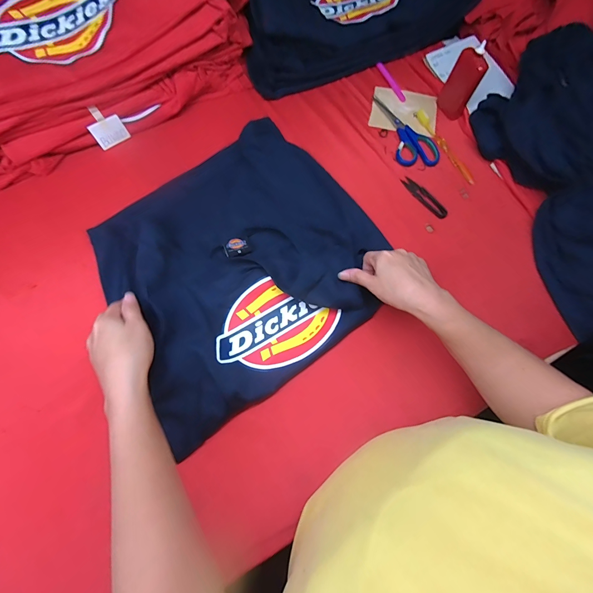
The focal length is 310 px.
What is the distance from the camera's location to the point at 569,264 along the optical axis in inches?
19.08

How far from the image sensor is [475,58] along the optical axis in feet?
1.728

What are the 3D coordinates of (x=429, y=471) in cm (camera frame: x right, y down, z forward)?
(10.5, 13.8, 24.7)

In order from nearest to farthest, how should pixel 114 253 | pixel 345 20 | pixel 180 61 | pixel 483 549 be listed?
pixel 483 549 < pixel 114 253 < pixel 180 61 < pixel 345 20

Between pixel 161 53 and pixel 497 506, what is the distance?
713 millimetres

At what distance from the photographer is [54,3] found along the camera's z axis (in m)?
0.498

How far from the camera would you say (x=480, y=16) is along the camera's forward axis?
2.054 feet

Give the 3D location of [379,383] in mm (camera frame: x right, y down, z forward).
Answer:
(120, 124, 450)

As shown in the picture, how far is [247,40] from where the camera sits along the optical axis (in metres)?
0.557

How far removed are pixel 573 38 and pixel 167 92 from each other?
2.393 ft

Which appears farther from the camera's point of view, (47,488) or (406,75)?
(406,75)

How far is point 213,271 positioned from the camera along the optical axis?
1.549 ft

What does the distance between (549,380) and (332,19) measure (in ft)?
2.377

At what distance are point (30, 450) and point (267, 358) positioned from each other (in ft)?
1.101

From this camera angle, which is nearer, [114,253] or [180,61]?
[114,253]

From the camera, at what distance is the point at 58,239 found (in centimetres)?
51.4

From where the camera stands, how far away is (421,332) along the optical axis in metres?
0.430

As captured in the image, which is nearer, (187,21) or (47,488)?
(47,488)

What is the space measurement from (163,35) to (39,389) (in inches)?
22.74

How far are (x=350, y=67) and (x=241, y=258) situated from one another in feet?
1.538

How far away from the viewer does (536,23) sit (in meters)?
0.557

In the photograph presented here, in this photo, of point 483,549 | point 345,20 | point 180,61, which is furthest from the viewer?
point 345,20

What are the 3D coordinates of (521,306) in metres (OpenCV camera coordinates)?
(0.345, 0.016, 0.479)
